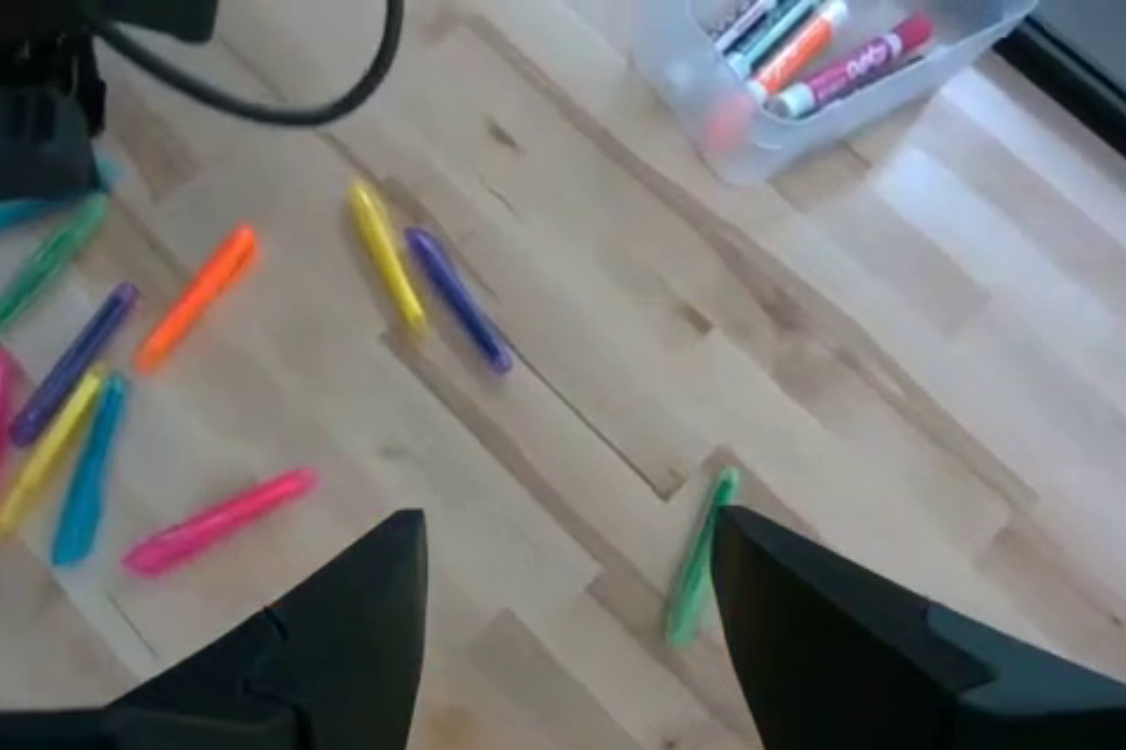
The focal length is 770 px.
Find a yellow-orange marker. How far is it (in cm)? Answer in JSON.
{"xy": [226, 266], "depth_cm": 37.0}
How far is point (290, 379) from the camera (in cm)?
36.3
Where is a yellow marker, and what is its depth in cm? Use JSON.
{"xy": [55, 443], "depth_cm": 33.7}
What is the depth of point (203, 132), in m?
0.40
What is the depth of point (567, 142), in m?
0.42
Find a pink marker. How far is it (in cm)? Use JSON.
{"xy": [179, 541], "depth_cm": 33.3}
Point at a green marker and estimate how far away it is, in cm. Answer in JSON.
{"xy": [687, 603], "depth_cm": 34.7}
